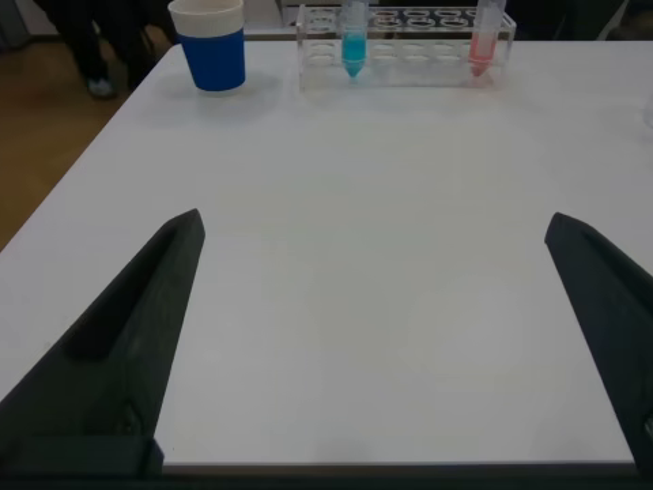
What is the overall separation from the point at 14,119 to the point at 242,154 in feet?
7.07

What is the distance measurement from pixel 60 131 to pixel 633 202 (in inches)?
85.19

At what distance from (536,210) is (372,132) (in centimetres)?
17.6

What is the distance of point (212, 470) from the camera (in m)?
0.21

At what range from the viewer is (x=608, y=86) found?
1.668 feet

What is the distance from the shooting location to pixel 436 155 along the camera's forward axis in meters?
0.40

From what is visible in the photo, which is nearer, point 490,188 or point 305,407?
point 305,407

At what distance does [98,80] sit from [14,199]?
0.80 metres

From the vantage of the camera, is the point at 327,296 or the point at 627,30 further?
the point at 627,30

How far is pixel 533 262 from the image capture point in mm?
303

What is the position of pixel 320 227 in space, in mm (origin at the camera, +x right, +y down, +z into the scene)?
(-4, -13, 335)

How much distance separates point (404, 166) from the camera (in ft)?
1.29

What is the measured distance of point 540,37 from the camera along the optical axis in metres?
1.07

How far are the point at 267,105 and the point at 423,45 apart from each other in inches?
7.78

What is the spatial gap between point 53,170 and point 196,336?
5.798 feet

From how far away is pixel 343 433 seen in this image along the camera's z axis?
0.726ft

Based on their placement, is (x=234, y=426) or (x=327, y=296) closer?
(x=234, y=426)

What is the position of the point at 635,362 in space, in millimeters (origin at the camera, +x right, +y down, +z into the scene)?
(68, 26, 94)

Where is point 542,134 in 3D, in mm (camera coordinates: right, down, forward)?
(215, -111, 429)

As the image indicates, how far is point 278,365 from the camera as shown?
0.823 ft

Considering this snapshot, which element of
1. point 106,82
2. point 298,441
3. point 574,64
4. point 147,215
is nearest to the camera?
point 298,441

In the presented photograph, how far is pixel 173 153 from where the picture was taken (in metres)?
0.42

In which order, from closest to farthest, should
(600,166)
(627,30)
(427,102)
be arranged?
(600,166), (427,102), (627,30)
